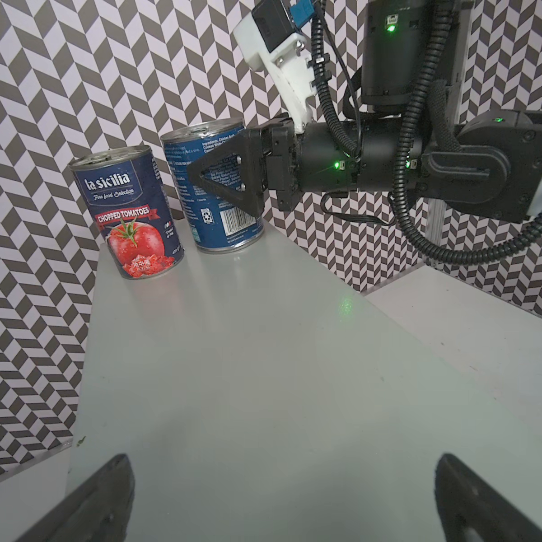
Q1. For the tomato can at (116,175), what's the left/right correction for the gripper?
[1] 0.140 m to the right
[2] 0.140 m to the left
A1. [2] 0.140 m to the left

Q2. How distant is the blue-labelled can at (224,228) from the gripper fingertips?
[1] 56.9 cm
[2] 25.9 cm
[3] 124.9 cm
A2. [2] 25.9 cm

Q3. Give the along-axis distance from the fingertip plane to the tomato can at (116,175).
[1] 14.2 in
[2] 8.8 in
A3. [2] 8.8 in

